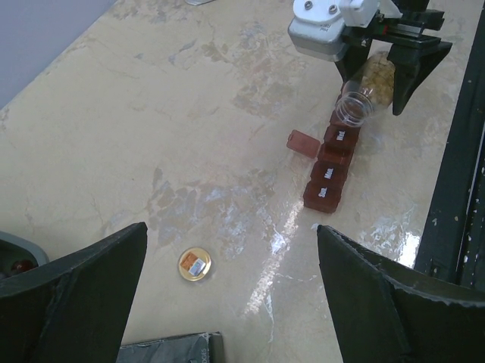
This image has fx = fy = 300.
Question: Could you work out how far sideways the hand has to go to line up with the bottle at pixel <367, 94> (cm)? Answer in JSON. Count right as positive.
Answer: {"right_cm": 13.2}

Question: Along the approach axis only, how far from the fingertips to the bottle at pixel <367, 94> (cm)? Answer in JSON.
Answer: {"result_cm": 18.6}

